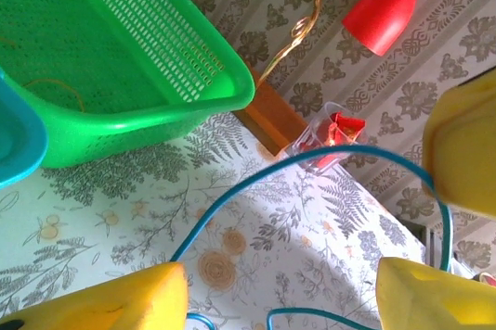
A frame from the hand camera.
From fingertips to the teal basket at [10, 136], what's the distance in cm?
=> 17.6 centimeters
